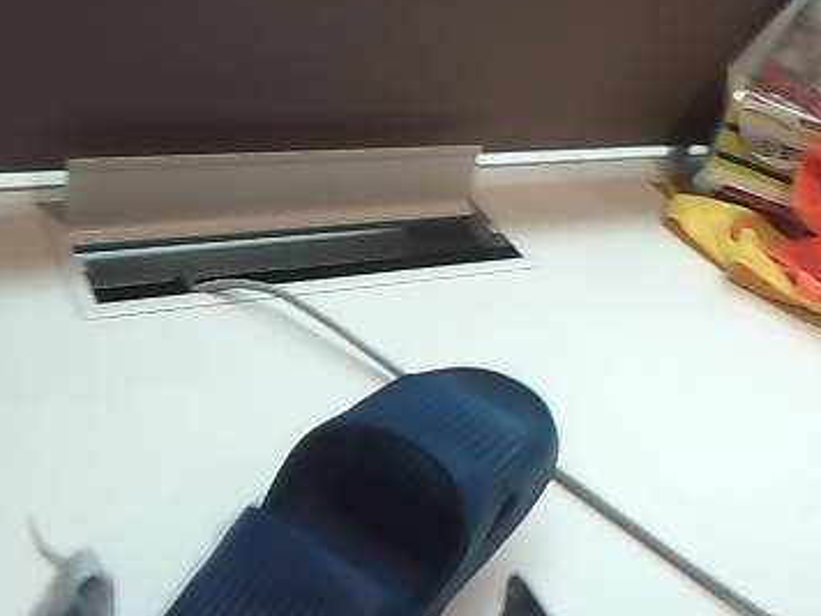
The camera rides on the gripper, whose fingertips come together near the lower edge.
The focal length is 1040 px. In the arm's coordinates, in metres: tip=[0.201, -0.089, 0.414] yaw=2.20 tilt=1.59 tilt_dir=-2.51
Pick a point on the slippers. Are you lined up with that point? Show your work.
Slippers: pixel (337, 559)
Spot straight below the gripper: below the picture
Gap right in the picture ≈ 0.041 m
Gap up in the picture ≈ 0.288 m
Picture right, in the arm's axes = (cos(yaw), sin(yaw)) = (cos(2.20), sin(2.20)) = (-0.589, 0.808)
Picture up, in the arm's axes = (-sin(yaw), cos(yaw)) = (-0.808, -0.589)
Move = gap right × picture right + gap up × picture up = 0.041 × (-0.589, 0.808) + 0.288 × (-0.808, -0.589) = (-0.257, -0.137) m
New position = tip + move = (0.201, -0.089) + (-0.257, -0.137) = (-0.056, -0.226) m
Length of the move = √((-0.257)² + (-0.137)²) = 0.291 m
Lined up (within 0.02 m)? 0.291 ≥ 0.02, so no
